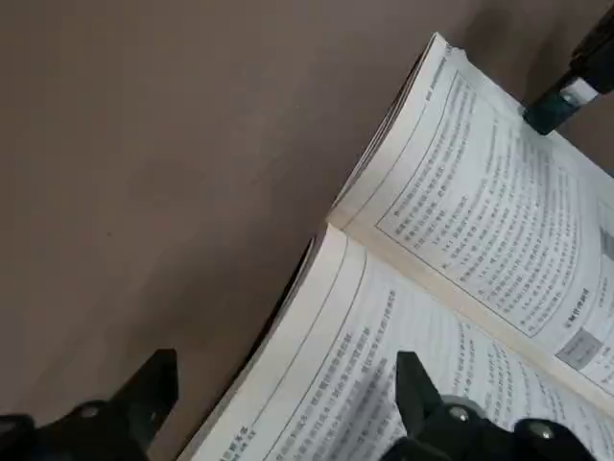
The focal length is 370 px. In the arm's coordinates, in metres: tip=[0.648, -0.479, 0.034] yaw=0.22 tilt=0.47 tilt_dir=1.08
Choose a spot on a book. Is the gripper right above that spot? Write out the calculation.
Book: pixel (463, 250)
Spot straight below the gripper: (288, 356)
Error right in the picture ≈ 0.101 m
Error up in the picture ≈ 0.051 m
Picture right, in the arm's axes = (cos(yaw), sin(yaw)) = (cos(0.22), sin(0.22)) = (0.976, 0.218)
Picture up, in the arm's axes = (-sin(yaw), cos(yaw)) = (-0.218, 0.976)
Move = error right · picture right + error up · picture up = 0.101 · (0.976, 0.218) + 0.051 · (-0.218, 0.976) = (0.087, 0.072) m
Target = tip + move = (0.648, -0.479) + (0.087, 0.072) = (0.735, -0.407) m
Distance to move = √(0.087² + 0.072²) = 0.113 m
Lined up (within 0.02 m)? 0.113 ≥ 0.02, so no
